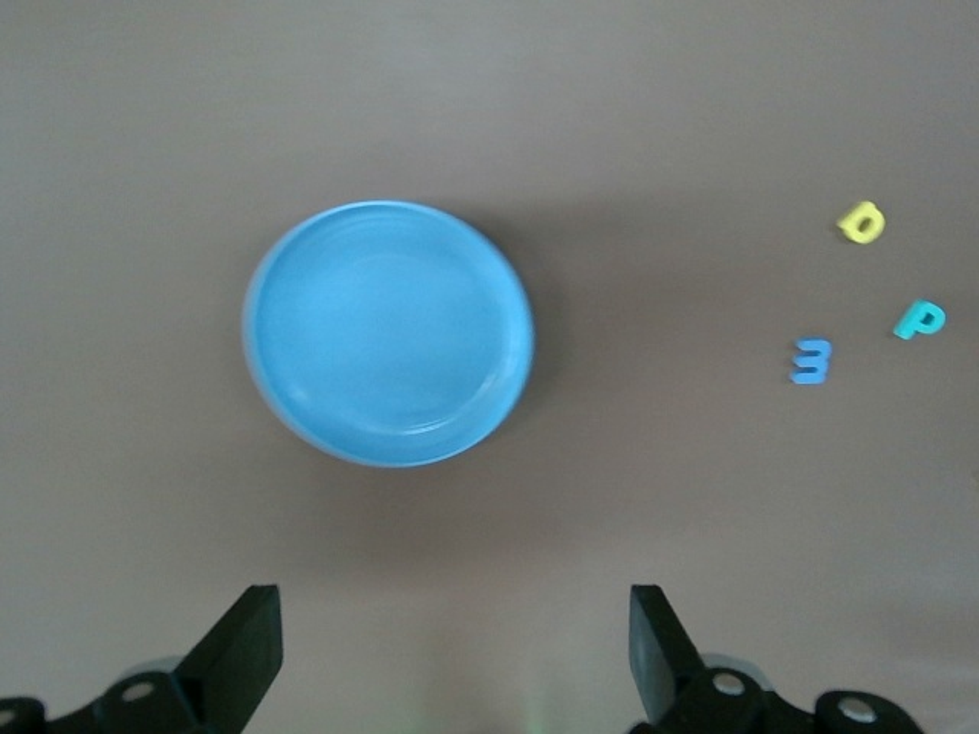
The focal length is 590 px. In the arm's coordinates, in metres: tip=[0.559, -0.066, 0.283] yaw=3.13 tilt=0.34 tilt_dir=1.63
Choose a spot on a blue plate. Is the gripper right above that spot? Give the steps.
Blue plate: at (389, 328)
Where the gripper would land: (468, 298)
Error right in the image ≈ -0.057 m
Error up in the image ≈ -0.021 m
Image right, in the arm's axes = (cos(yaw), sin(yaw)) = (cos(3.13), sin(3.13)) = (-1.000, 0.012)
Image up, in the arm's axes = (-sin(yaw), cos(yaw)) = (-0.012, -1.000)
Move = error right · image right + error up · image up = -0.057 · (-1.000, 0.012) + (-0.021) · (-0.012, -1.000) = (0.057, 0.020) m
Target = tip + move = (0.559, -0.066) + (0.057, 0.020) = (0.616, -0.046) m
Length of the move = √(0.057² + 0.020²) = 0.060 m
Lined up (within 0.02 m)? 0.060 ≥ 0.02, so no
